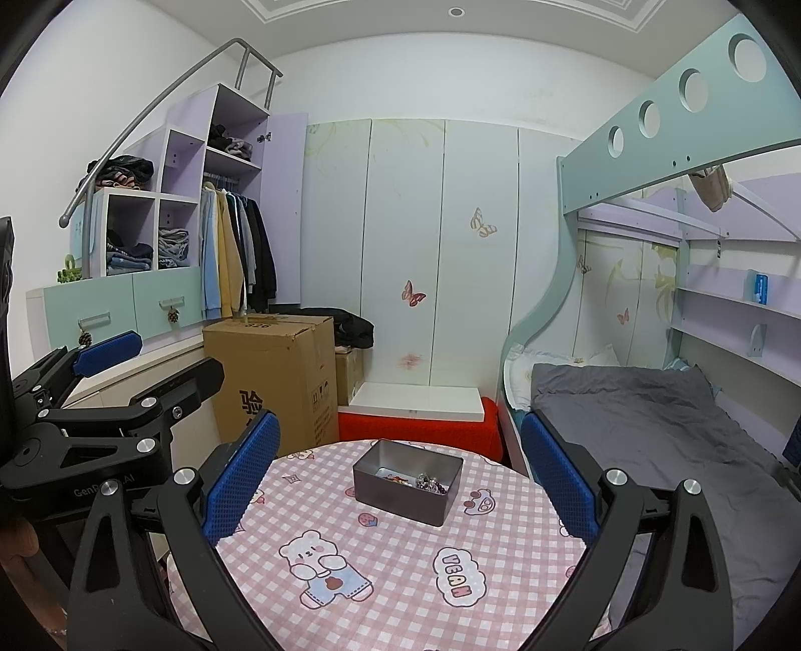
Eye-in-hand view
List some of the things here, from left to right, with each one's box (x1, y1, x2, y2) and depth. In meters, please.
brown cardboard box: [203, 315, 339, 456], 0.955 m
black jacket: [243, 199, 277, 312], 1.452 m
white flat board: [300, 120, 371, 315], 1.493 m
brown cardboard box: [336, 349, 363, 406], 1.386 m
red fabric stool: [338, 397, 503, 462], 1.293 m
white flat board: [338, 382, 484, 422], 1.422 m
gray metal box: [353, 439, 464, 527], 0.374 m
white flat board: [360, 120, 445, 385], 1.489 m
white flat board: [431, 121, 518, 397], 1.467 m
white pillow: [504, 344, 620, 411], 1.471 m
white flat board: [512, 129, 579, 326], 1.391 m
white flat board: [574, 232, 643, 366], 1.417 m
white flat board: [626, 242, 678, 369], 1.392 m

